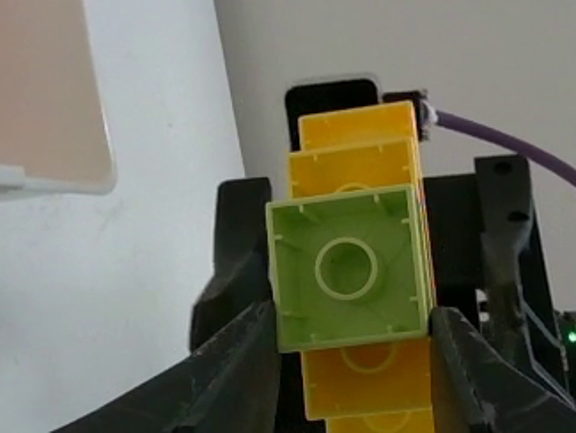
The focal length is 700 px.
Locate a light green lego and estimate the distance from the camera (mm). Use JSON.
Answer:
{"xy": [346, 275], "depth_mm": 152}

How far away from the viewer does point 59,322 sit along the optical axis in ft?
1.334

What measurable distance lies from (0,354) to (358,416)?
0.805 ft

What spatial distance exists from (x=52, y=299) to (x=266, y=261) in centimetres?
20.4

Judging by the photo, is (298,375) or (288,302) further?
(298,375)

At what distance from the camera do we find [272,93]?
0.815 meters

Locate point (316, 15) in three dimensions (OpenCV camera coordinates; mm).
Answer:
(34, -228, 801)

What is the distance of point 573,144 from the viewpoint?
716 millimetres

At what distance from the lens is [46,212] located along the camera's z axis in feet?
1.370

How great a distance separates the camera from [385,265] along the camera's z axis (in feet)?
0.490

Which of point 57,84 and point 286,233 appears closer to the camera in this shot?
point 286,233

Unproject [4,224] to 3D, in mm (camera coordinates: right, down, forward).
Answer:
(-144, 5, 381)

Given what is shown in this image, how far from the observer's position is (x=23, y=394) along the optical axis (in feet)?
1.206

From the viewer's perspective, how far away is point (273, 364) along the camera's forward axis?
13.8 centimetres

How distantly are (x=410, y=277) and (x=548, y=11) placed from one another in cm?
67.4

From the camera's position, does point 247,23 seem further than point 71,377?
Yes

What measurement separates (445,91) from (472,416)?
70.9 cm

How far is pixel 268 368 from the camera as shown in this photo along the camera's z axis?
133 millimetres
